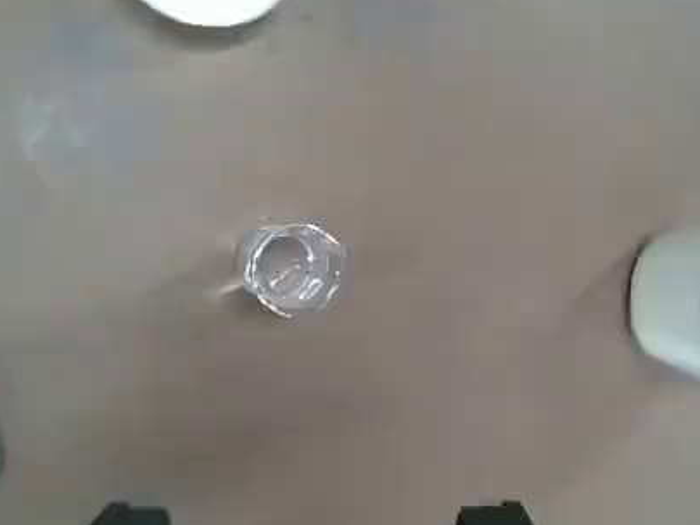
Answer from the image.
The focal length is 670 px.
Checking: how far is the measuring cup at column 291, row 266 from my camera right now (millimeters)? 498
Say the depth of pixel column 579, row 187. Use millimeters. 586
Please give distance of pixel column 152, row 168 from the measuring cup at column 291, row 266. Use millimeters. 119
